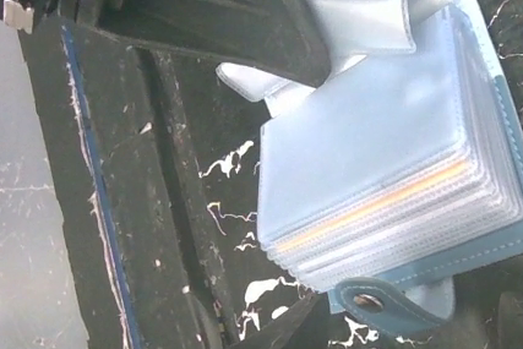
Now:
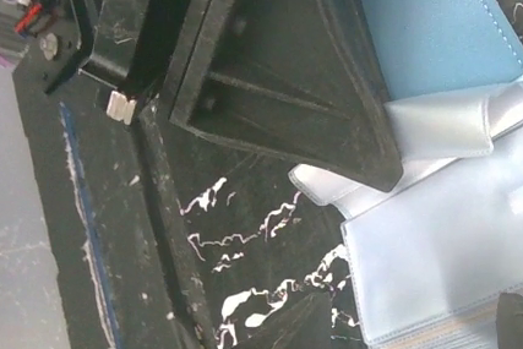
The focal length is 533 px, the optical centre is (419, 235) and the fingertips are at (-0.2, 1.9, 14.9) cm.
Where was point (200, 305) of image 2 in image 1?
[219, 279]
